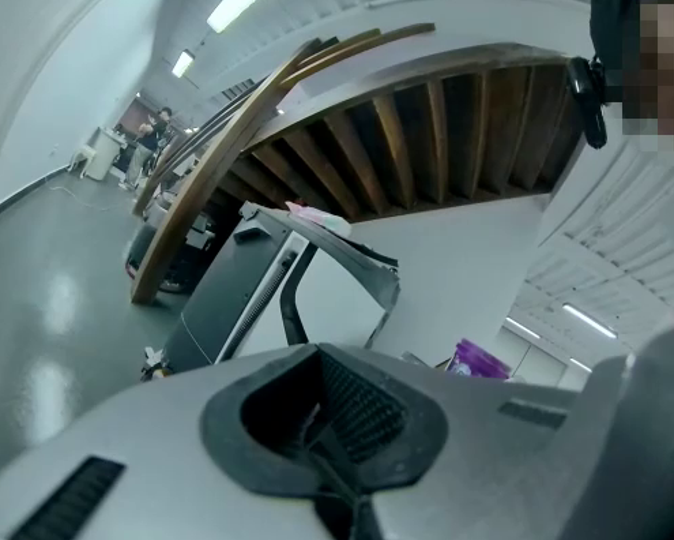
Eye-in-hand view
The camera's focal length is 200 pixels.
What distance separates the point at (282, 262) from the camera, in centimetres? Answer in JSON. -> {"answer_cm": 64.1}
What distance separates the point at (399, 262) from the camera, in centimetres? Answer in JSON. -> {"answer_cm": 180.1}
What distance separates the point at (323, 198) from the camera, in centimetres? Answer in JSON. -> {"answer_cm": 184.6}
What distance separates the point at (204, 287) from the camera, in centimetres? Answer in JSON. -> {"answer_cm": 72.2}
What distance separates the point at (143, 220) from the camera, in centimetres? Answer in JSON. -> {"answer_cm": 118.4}
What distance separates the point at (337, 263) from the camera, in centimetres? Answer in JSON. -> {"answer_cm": 61.5}
